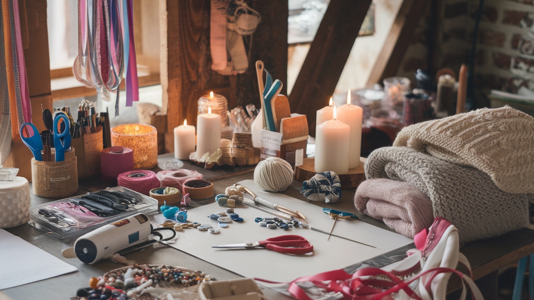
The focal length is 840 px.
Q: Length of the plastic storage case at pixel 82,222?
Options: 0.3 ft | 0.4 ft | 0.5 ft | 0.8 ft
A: 0.8 ft
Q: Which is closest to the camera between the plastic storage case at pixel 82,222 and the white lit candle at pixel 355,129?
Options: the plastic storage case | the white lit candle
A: the plastic storage case
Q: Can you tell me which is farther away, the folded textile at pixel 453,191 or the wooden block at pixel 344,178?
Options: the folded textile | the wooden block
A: the wooden block
